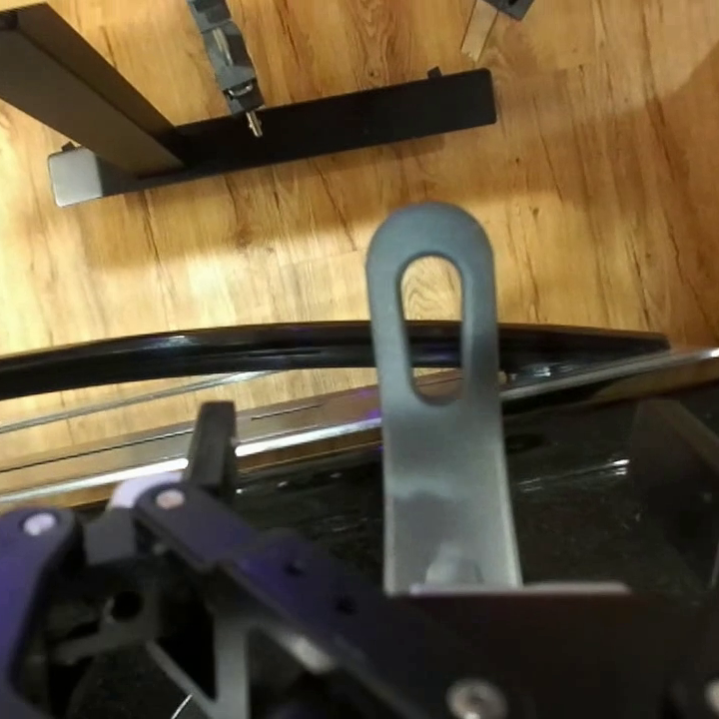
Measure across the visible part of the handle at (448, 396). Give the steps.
Physical size: about 2.7 cm
Edge pixels: (380, 401), (500, 394)
Apparent size = sqrt((500 - 380)^2 + (401 - 394)^2) = 120 px
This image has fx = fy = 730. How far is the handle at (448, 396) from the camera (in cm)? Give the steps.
Distance = focal length * physical size / apparent size = 730 * 2.7 / 120 = 16.4 cm
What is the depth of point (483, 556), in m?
0.172
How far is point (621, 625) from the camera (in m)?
0.091
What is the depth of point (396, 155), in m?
1.162
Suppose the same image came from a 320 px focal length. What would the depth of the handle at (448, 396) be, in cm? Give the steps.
Distance = focal length * physical size / apparent size = 320 * 2.7 / 120 = 7.2 cm
